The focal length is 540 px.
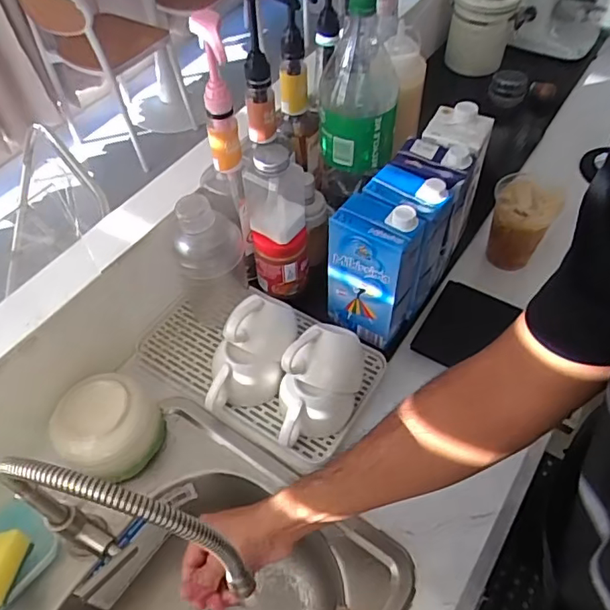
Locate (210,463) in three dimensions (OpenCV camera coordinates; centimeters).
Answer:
(-11.4, 19.0, 64.2)

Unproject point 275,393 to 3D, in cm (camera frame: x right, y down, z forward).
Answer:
(-3.7, 11.1, 67.2)

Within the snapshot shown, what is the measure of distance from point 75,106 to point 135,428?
185.7 cm

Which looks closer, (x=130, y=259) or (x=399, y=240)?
(x=399, y=240)

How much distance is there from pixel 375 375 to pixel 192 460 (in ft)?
0.817

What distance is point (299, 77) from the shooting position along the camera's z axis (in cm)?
68.4

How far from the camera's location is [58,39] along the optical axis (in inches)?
68.63

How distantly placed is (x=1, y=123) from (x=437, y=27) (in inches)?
60.81

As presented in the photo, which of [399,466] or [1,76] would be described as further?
[1,76]

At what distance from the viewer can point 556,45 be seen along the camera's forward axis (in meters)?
1.072

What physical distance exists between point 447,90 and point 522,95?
13.9 centimetres

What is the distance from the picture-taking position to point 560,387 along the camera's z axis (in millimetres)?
388

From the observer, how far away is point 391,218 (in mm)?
588

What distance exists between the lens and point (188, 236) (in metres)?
0.622

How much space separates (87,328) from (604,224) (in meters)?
0.570

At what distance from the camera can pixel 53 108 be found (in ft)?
6.663

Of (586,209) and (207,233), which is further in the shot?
(207,233)

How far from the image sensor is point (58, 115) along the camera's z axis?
79.87 inches

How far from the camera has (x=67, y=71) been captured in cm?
189.8

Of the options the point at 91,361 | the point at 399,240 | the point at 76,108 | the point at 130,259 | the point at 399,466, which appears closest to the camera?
the point at 399,466

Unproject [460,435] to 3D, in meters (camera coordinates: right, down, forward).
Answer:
(0.129, 0.108, 0.444)

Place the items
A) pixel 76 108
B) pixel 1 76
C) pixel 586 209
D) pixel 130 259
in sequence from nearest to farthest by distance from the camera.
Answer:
pixel 586 209 → pixel 130 259 → pixel 1 76 → pixel 76 108

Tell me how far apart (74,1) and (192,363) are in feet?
4.557
